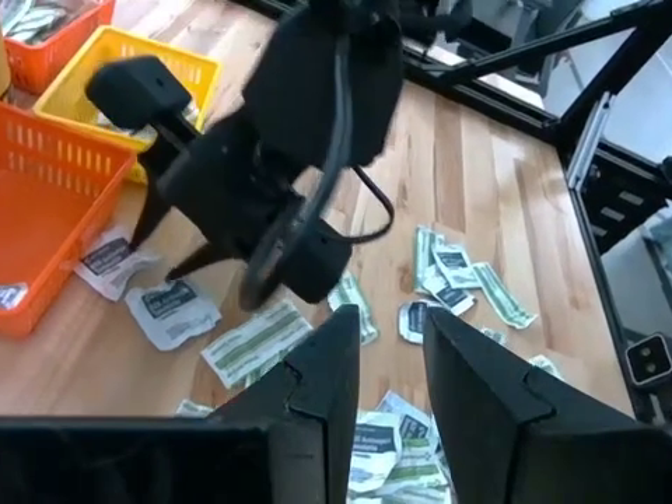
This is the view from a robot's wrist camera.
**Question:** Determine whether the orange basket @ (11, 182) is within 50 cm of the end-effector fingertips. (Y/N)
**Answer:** Y

